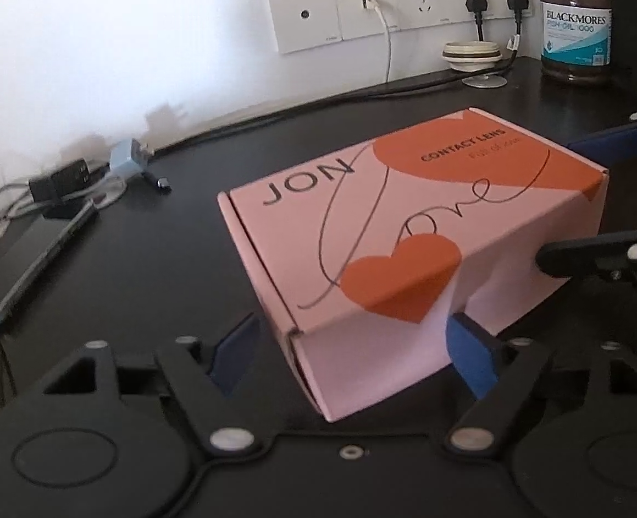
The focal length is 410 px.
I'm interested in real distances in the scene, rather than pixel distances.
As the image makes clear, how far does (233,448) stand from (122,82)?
503 millimetres

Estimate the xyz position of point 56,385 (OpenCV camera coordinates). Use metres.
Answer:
(-0.060, 0.030, 0.077)

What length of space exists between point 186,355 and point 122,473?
0.044 metres

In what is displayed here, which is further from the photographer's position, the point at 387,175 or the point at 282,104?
the point at 282,104

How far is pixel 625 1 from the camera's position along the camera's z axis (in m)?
0.352

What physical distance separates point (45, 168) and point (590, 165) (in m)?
0.587

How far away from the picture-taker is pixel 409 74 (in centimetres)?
53.0

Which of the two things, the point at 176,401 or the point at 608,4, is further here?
the point at 608,4

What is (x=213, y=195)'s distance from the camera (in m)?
0.351

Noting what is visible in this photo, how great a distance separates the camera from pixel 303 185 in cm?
18.2

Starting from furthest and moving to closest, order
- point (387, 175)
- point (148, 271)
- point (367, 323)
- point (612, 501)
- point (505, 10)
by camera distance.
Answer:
point (505, 10) → point (148, 271) → point (387, 175) → point (367, 323) → point (612, 501)

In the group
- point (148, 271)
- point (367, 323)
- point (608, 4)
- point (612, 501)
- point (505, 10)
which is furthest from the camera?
point (505, 10)

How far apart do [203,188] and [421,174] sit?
0.246 meters

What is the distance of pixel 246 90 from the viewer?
1.597 ft

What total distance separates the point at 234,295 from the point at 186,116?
1.095ft

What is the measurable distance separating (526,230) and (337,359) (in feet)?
0.282

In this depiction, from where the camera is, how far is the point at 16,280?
0.281 m

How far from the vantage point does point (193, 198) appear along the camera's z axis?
1.160ft

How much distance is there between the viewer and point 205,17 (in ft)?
1.384

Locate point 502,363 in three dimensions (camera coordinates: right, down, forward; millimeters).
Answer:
(47, 28, 96)

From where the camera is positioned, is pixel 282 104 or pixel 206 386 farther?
pixel 282 104

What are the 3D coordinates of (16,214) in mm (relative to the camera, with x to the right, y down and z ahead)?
(-390, -46, 420)

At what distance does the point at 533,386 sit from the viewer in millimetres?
73
